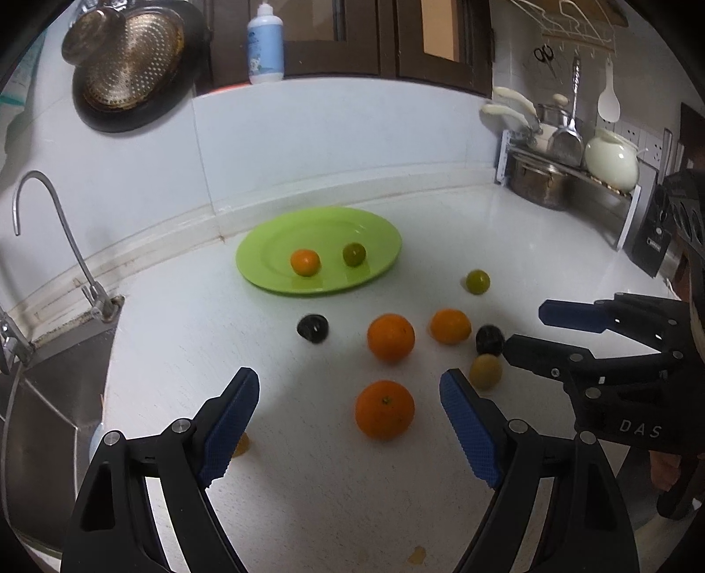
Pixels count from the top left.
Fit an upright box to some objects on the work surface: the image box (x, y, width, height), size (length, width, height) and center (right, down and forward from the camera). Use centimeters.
1. yellow-brown round fruit: [429, 309, 43, 36]; [3.6, 2.1, 2.9]; [8.6, 3.9, 22.8] cm
2. black round fruit: [297, 314, 32, 30]; [2.5, 1.9, 2.3]; [-3.5, 4.1, 23.6] cm

